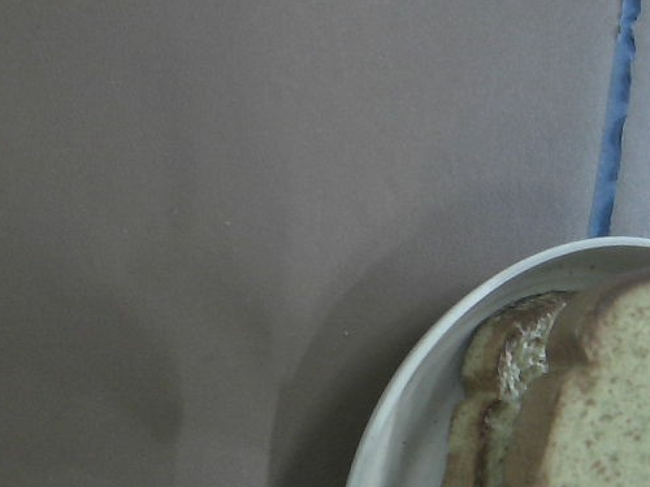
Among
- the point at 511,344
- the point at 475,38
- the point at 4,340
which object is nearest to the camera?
the point at 4,340

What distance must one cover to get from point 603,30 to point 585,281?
0.332ft

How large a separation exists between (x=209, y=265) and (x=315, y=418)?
0.199 ft

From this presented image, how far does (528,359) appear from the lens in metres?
0.187

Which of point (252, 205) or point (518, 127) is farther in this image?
point (518, 127)

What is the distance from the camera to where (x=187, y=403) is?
0.604ft

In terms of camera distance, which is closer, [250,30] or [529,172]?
[250,30]

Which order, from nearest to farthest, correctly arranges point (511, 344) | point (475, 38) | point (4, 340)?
1. point (4, 340)
2. point (511, 344)
3. point (475, 38)

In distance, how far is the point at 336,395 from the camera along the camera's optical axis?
7.88 inches

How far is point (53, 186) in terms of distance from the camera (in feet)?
0.558

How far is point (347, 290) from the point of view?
201 millimetres

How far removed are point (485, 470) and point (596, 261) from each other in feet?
0.256

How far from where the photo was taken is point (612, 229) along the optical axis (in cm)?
23.9

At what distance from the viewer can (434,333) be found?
0.595 ft

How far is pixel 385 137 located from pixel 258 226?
54 mm

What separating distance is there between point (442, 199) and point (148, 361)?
112 mm

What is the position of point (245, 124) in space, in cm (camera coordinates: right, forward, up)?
(-2.5, 18.9, 3.8)

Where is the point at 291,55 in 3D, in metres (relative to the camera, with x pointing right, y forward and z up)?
(-0.011, 0.194, 0.061)

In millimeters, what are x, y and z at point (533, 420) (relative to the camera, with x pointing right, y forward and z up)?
(56, 167, -47)

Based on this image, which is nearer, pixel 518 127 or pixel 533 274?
pixel 533 274

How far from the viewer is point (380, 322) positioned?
0.674ft

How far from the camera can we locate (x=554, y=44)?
9.01 inches

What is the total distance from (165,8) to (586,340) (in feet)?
0.503
